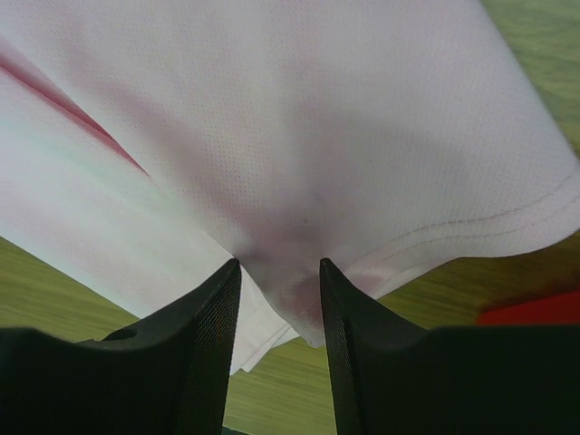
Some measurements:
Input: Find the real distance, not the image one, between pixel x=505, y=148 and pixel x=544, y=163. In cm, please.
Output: 1.3 centimetres
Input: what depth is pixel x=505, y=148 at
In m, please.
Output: 0.115 metres
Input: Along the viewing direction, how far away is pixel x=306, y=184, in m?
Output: 0.144 metres
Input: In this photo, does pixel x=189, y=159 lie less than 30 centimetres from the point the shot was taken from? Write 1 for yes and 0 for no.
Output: 1
